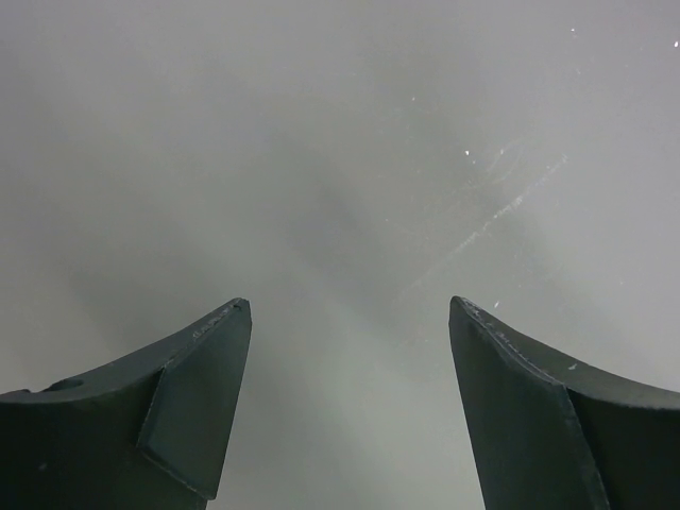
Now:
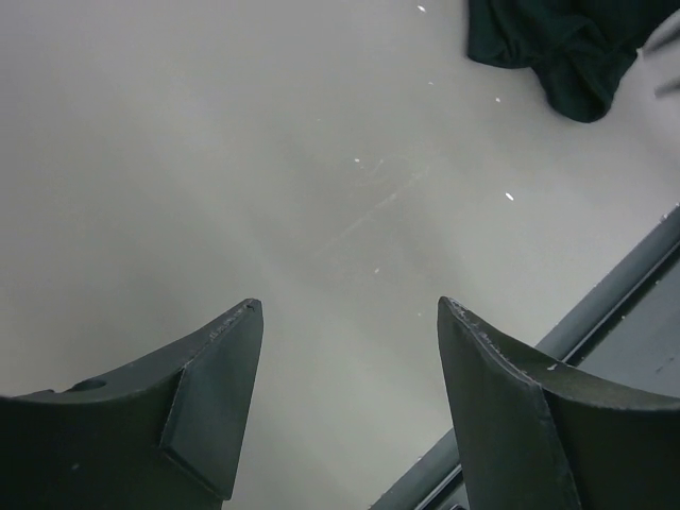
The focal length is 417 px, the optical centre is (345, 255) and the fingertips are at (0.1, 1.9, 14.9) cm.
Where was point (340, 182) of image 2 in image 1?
[444, 185]
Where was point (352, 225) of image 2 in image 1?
[460, 245]
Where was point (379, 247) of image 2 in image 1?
[497, 272]
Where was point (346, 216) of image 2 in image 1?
[453, 232]
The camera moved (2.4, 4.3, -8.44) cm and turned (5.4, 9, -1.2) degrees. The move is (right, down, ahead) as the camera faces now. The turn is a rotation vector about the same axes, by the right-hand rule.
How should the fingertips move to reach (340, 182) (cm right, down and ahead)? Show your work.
Same point in image 1: (444, 185)
Lens distortion: small
Corrected for the turn = (444, 185) rotated by (-5.4, -9, 1.2) degrees = (377, 228)
Disparity in y = 228 - 182 = 46 px
Pixels from centre = 228 - 255 = -27 px
Depth = (focal length * move down - pixels from centre * move ahead) / disparity = (417 * 4.3 - (-27) * (-8.44)) / 46 = (1793.1 - 227.88) / 46 = 1565.22 / 46 = 34.0 cm
Right of the camera = (x - centre x) * depth / focal length = (340 - 345) * 34.0 / 417 = -0.4 cm
Down from the camera = (y - centre y) * depth / focal length = (182 - 255) * 34.0 / 417 = -6.0 cm
From the fingertips = (right, down, depth) - fingertips = (-0.4, -6.0, 34.0) - (0.1, 1.9, 14.9) = (-0.5, -7.9, 19.1) cm
Would closing now pinch that exact spot? no
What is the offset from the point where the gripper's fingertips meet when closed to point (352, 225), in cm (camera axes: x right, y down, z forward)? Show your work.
Same point in image 1: (460, 245)
Lens distortion: small
Corrected for the turn = (460, 245) rotated by (-5.4, -9, 1.2) degrees = (392, 286)
Disparity in y = 286 - 225 = 61 px
Pixels from centre = 286 - 255 = 31 px
Depth = (focal length * move down - pixels from centre * move ahead) / disparity = (417 * 4.3 - 31 * (-8.44)) / 61 = (1793.1 - (-261.64)) / 61 = 2054.74 / 61 = 33.7 cm
Right of the camera = (x - centre x) * depth / focal length = (352 - 345) * 33.7 / 417 = 0.6 cm
Down from the camera = (y - centre y) * depth / focal length = (225 - 255) * 33.7 / 417 = -2.4 cm
From the fingertips = (right, down, depth) - fingertips = (0.6, -2.4, 33.7) - (0.1, 1.9, 14.9) = (0.5, -4.3, 18.8) cm
Would closing now pinch that exact spot? no
